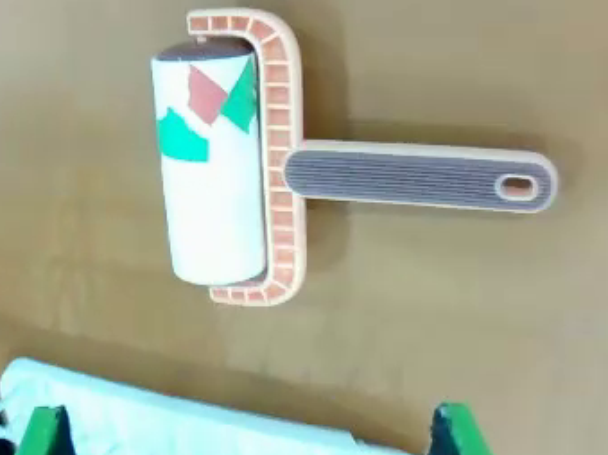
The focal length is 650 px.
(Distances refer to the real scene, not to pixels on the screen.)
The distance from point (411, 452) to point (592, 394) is 104 millimeters.
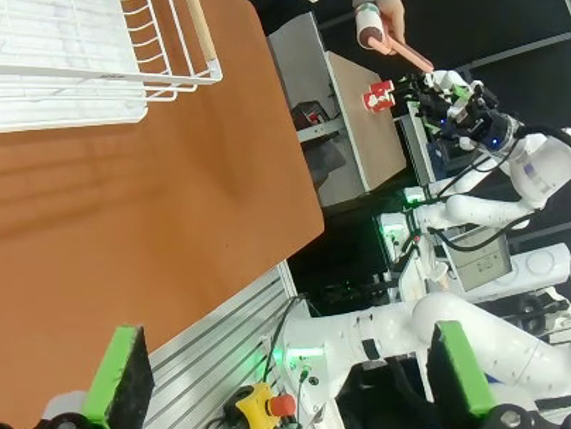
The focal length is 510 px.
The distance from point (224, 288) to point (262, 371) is 276 millimeters.
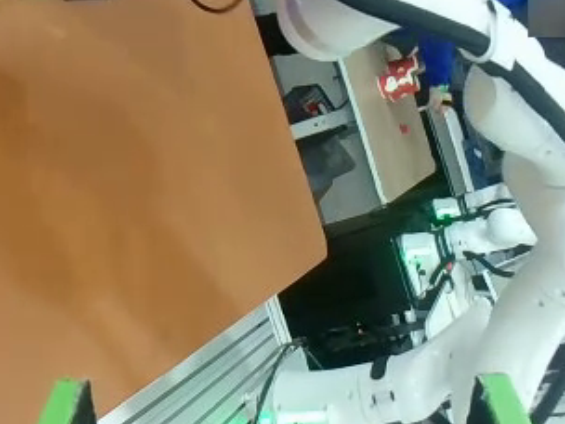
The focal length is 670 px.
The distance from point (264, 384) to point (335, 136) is 1493 millimeters.
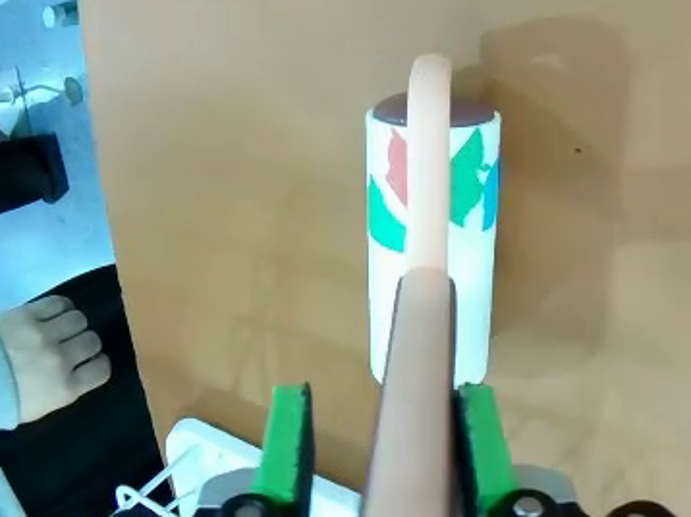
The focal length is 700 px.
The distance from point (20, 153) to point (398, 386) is 1681 millimeters.
